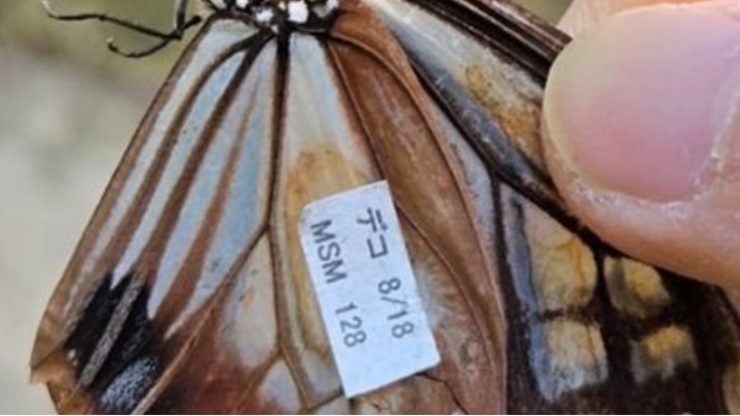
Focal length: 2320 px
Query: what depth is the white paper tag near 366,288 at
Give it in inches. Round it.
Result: 5
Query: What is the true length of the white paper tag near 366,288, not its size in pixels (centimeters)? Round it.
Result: 1
